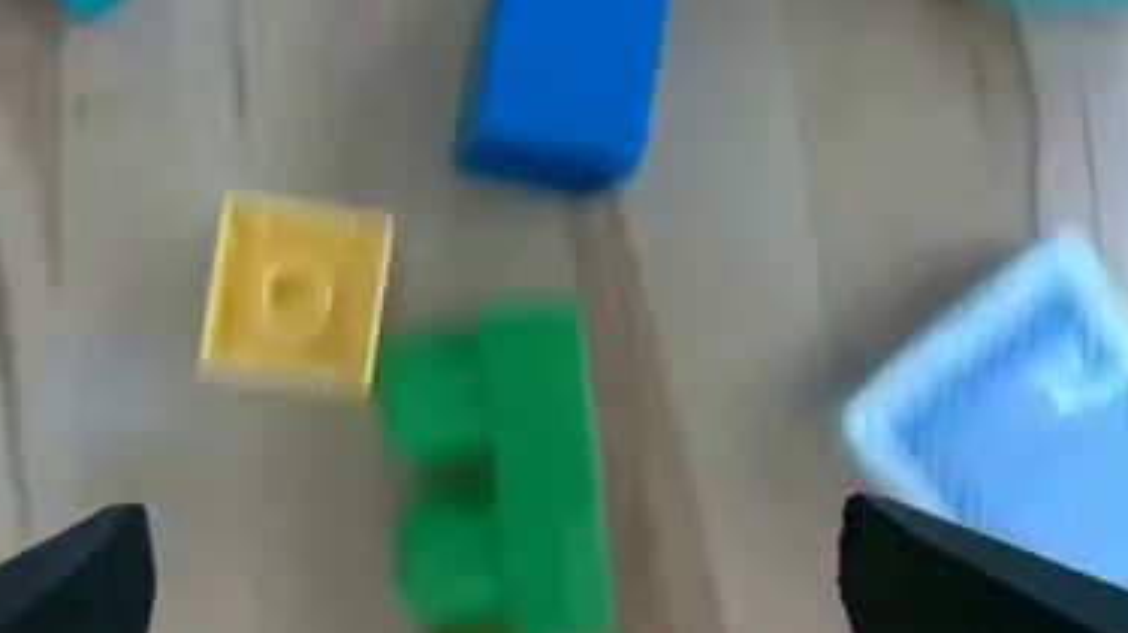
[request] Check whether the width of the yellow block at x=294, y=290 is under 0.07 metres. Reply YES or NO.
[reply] YES
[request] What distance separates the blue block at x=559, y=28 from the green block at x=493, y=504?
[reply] around 0.088 metres
